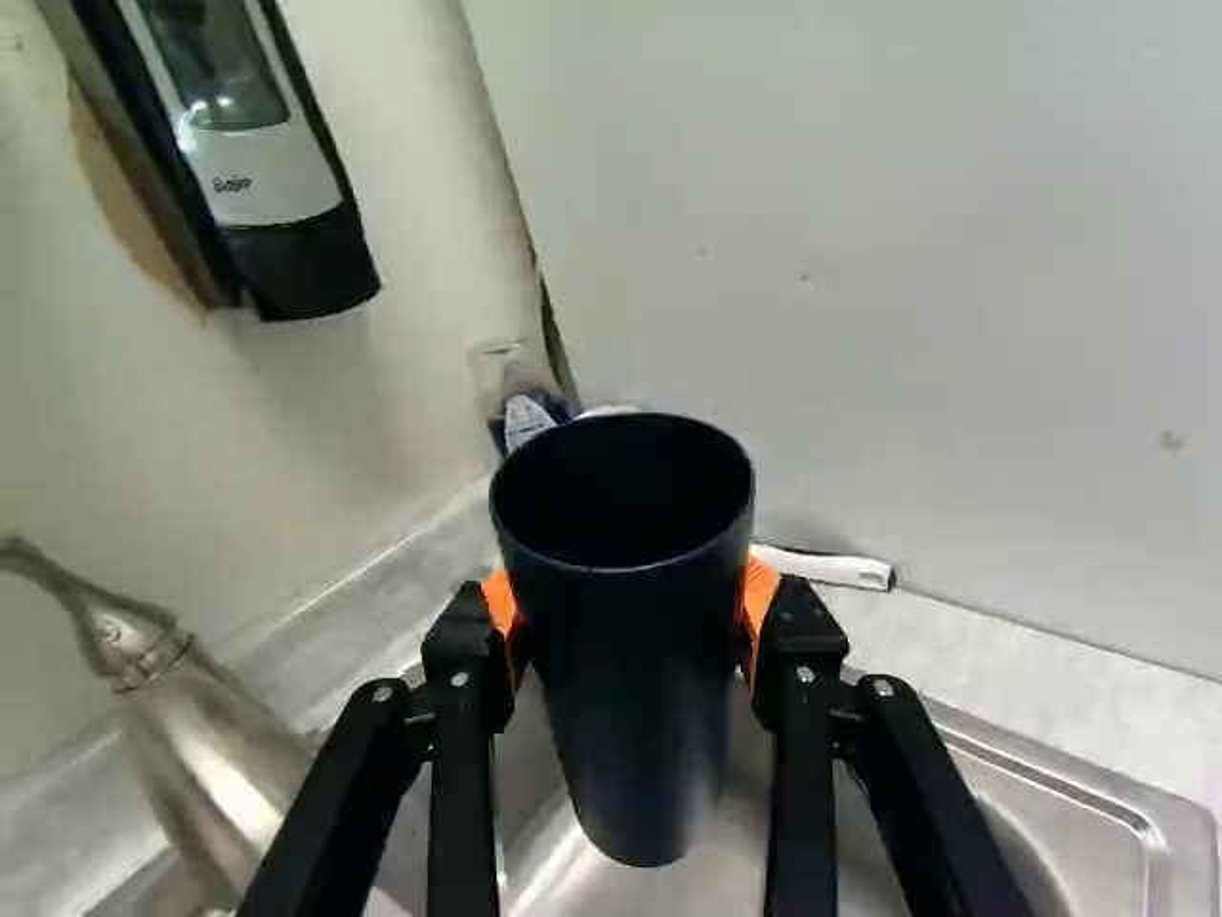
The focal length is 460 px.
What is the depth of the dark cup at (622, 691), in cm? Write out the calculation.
Real size ≈ 17.4 cm
Edge pixels: (622, 415), (622, 862)
Size in pixels = 862 - 415 = 447 px
Depth = focal length × real size / size in pixels = 460 × 17.4 / 447 = 17.9 cm
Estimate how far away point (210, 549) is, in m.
0.369
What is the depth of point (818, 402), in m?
0.355
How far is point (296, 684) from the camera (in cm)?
40.9
